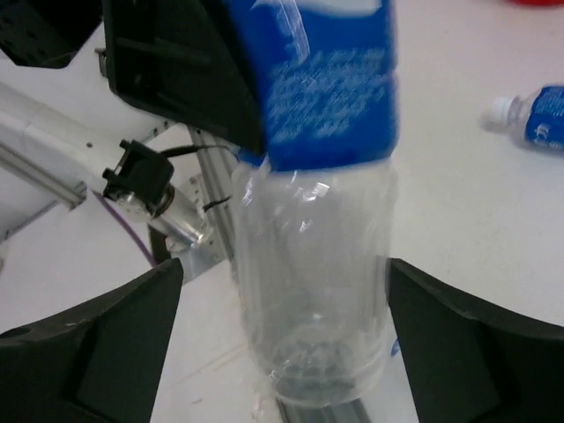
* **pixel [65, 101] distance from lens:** 70cm
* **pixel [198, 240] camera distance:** 53cm
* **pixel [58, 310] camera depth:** 60cm
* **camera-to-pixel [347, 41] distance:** 11cm
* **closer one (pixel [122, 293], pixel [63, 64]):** pixel [122, 293]
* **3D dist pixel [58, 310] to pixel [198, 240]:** 31cm
